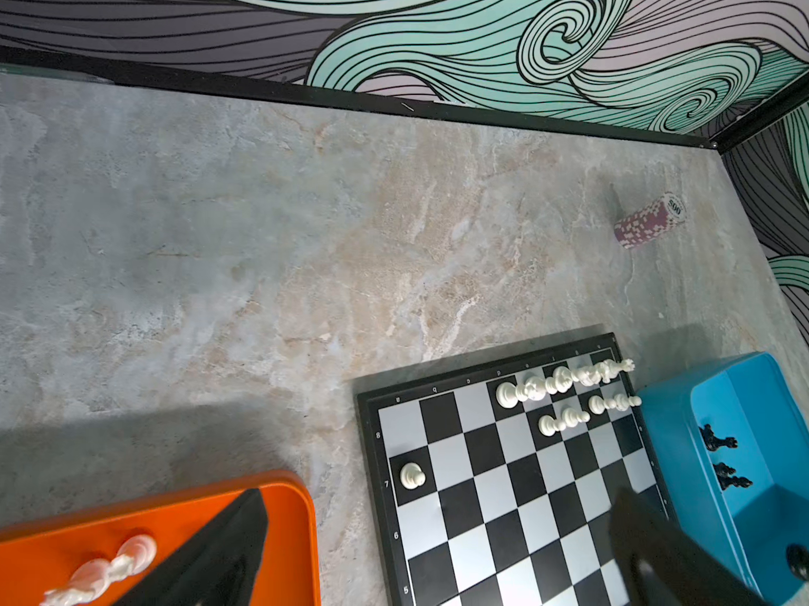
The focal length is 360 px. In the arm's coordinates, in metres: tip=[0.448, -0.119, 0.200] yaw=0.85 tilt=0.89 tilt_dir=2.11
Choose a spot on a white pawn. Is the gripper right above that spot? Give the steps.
White pawn: pixel (411, 475)
Where the gripper would land: (340, 468)
Gap right in the picture ~ 0.046 m
Gap up in the picture ~ -0.005 m
Picture right, in the arm's axes = (cos(yaw), sin(yaw)) = (cos(0.85), sin(0.85)) = (0.660, 0.751)
Picture up, in the arm's axes = (-sin(yaw), cos(yaw)) = (-0.751, 0.660)
Move = gap right * picture right + gap up * picture up = 0.046 * (0.660, 0.751) + (-0.005) * (-0.751, 0.660) = (0.034, 0.031) m
New position = tip + move = (0.448, -0.119) + (0.034, 0.031) = (0.482, -0.088) m
Length of the move = sqrt(0.034**2 + 0.031**2) = 0.046 m
Lined up (within 0.02 m)? 0.046 >= 0.02, so no
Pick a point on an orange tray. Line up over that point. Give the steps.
Orange tray: pixel (24, 572)
Where the gripper would land: (340, 468)
Gap right in the picture ~ -0.161 m
Gap up in the picture ~ -0.044 m
Picture right, in the arm's axes = (cos(yaw), sin(yaw)) = (cos(0.85), sin(0.85)) = (0.660, 0.751)
Picture up, in the arm's axes = (-sin(yaw), cos(yaw)) = (-0.751, 0.660)
Move = gap right * picture right + gap up * picture up = -0.161 * (0.660, 0.751) + (-0.044) * (-0.751, 0.660) = (-0.073, -0.150) m
New position = tip + move = (0.448, -0.119) + (-0.073, -0.150) = (0.375, -0.269) m
Length of the move = sqrt((-0.073)**2 + (-0.150)**2) = 0.167 m
Lined up before moving (within 0.02 m)? 0.167 >= 0.02, so no
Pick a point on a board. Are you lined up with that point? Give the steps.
Board: pixel (499, 534)
Where the gripper would land: (340, 468)
Gap right in the picture ~ 0.122 m
Gap up in the picture ~ -0.047 m
Picture right, in the arm's axes = (cos(yaw), sin(yaw)) = (cos(0.85), sin(0.85)) = (0.660, 0.751)
Picture up, in the arm's axes = (-sin(yaw), cos(yaw)) = (-0.751, 0.660)
Move = gap right * picture right + gap up * picture up = 0.122 * (0.660, 0.751) + (-0.047) * (-0.751, 0.660) = (0.116, 0.061) m
New position = tip + move = (0.448, -0.119) + (0.116, 0.061) = (0.564, -0.058) m
Length of the move = sqrt(0.116**2 + 0.061**2) = 0.131 m
Lined up (within 0.02 m)? 0.131 >= 0.02, so no
